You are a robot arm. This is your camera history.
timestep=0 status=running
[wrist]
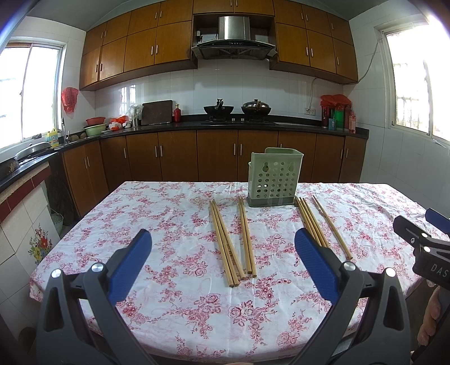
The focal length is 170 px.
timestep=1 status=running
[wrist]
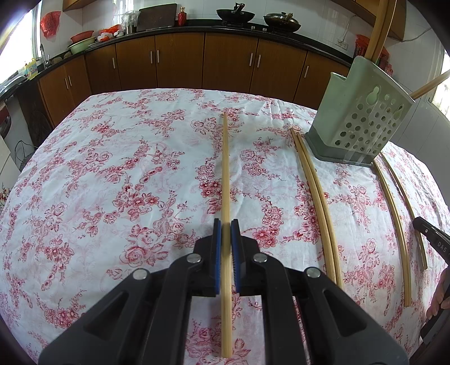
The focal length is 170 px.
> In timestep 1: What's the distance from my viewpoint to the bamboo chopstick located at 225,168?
About 17.0 cm.
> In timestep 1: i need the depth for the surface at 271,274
About 6.6 cm.
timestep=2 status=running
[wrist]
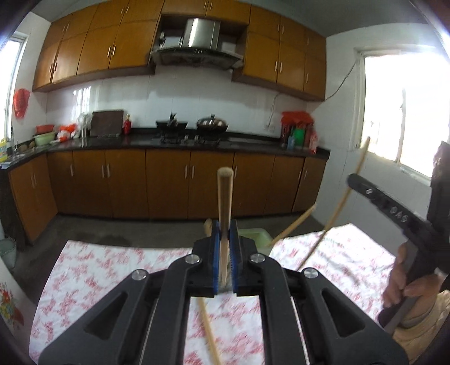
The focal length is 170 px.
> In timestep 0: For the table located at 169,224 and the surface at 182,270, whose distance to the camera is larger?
The table located at 169,224.
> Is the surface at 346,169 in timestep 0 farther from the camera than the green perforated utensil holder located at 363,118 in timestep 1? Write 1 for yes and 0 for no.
1
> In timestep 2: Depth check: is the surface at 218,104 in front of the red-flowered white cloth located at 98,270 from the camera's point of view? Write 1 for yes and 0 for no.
0
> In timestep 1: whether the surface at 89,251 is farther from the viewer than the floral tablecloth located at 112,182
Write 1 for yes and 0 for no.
0
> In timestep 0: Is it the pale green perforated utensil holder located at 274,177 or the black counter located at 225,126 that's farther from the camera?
The black counter.
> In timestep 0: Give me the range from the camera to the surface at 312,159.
About 162.4 cm.
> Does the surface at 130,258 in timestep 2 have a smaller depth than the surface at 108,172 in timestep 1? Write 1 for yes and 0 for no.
0
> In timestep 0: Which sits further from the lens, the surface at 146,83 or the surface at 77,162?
The surface at 146,83.
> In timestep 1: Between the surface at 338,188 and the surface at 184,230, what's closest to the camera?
The surface at 184,230.
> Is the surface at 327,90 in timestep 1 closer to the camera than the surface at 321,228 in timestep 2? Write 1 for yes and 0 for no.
1
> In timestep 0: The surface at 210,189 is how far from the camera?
About 55.1 cm.
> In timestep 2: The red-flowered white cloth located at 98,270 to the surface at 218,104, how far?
About 194.2 cm.
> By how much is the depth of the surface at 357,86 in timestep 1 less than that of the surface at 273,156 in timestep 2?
151.4 cm.
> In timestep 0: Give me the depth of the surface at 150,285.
About 21.6 cm.
